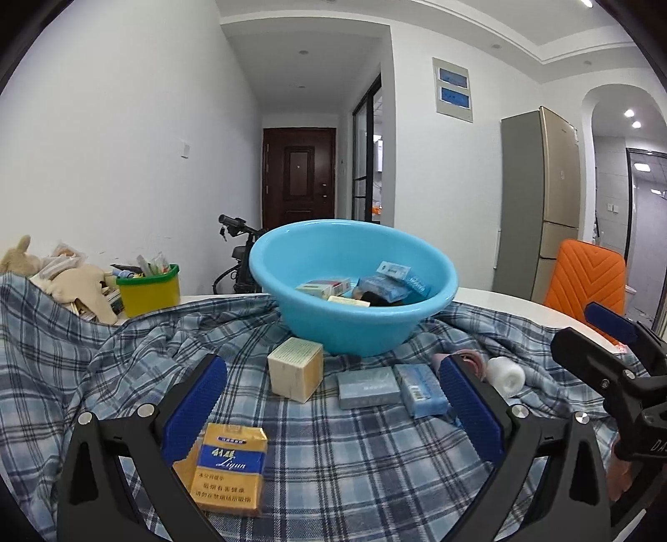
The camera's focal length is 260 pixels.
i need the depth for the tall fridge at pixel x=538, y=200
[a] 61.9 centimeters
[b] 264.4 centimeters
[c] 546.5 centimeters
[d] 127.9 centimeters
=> d
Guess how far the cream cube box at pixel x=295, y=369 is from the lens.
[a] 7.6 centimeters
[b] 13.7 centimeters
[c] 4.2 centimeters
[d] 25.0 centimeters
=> d
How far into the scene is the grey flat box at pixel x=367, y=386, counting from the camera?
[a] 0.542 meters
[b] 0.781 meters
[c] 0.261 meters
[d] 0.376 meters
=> c
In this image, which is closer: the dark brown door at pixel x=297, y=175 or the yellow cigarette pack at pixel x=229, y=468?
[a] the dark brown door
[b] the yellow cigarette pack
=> b
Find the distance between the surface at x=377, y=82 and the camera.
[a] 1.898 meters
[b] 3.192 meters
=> a
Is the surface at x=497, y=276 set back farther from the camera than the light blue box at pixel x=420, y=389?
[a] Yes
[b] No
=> a
